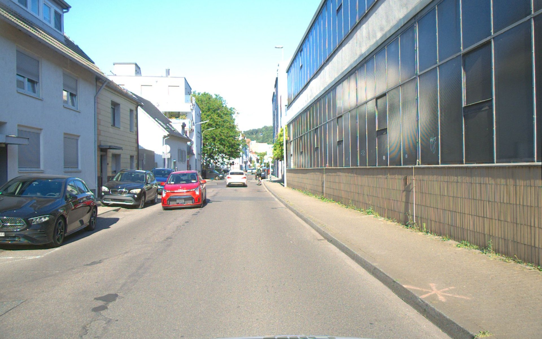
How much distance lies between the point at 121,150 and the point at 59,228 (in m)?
19.6

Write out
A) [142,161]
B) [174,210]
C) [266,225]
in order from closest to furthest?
[266,225]
[174,210]
[142,161]

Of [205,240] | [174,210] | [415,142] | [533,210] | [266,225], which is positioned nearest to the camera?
[533,210]

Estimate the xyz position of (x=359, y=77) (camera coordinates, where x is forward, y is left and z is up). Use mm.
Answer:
(15028, -2763, 2791)

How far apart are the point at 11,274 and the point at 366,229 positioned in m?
7.08

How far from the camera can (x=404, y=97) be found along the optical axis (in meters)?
11.1

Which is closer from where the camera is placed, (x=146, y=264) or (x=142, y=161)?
(x=146, y=264)

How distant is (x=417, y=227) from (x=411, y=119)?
95.8 inches

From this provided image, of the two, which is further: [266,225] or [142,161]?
[142,161]

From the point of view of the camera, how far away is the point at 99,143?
974 inches

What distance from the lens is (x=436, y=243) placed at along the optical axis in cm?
818

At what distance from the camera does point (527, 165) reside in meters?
6.30

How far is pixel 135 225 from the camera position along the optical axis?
43.0 ft

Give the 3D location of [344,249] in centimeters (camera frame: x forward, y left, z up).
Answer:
(877, -133, -152)

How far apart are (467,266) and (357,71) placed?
32.6ft

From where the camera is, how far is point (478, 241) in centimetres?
747

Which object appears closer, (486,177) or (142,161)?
(486,177)

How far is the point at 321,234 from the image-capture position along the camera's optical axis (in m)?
11.1

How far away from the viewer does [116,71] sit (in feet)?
204

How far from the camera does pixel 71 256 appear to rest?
8.32 metres

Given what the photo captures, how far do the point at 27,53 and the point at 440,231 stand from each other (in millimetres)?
16029

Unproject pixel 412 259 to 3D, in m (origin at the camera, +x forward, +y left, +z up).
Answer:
(6.97, -2.09, -1.35)

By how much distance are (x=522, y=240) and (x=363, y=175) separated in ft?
25.4
